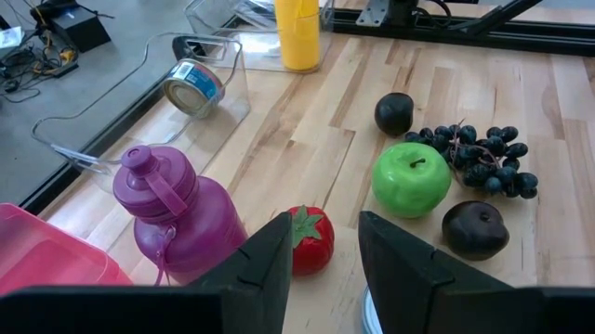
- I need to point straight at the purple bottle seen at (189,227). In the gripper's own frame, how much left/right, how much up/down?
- 0.083 meters left, 0.047 meters down
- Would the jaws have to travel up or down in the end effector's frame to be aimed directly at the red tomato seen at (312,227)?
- down
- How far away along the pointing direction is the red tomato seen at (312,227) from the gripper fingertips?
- 0.149 meters
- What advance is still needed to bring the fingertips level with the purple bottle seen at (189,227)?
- 0.074 meters
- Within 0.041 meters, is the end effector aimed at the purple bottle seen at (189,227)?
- no
